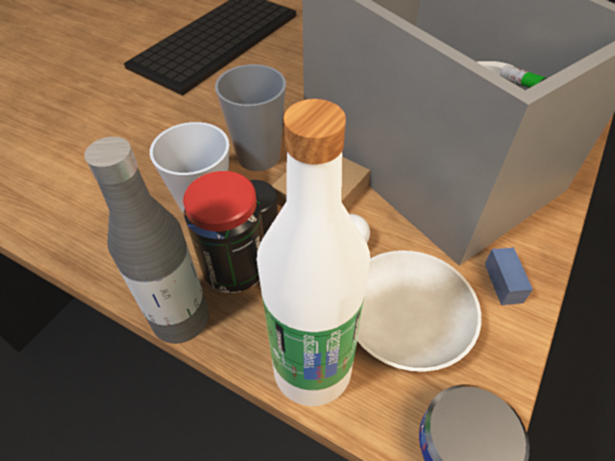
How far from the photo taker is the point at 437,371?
1.524 ft

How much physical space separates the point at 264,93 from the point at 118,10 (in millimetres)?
494

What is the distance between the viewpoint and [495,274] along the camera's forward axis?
517 mm

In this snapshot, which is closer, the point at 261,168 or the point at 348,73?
the point at 348,73

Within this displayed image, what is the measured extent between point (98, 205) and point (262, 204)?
0.222m

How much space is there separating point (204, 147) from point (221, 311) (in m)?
0.207

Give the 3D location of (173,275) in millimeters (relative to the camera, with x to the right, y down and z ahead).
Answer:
(-113, 38, 402)

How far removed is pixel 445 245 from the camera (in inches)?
21.45

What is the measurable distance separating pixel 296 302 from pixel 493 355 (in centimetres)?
27.1

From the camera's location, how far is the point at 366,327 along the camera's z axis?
19.09 inches

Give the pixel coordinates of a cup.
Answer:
(254, 120)

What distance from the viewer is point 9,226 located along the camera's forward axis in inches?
22.88

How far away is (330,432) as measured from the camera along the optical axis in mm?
429

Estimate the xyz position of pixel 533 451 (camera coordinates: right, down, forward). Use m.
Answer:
(0.616, 0.603, 1.303)

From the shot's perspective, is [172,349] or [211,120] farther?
[211,120]

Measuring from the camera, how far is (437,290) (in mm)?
511

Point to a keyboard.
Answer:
[209, 43]

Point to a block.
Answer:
[507,277]

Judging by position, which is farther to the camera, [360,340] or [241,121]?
[241,121]

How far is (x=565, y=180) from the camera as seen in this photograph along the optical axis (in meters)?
0.579
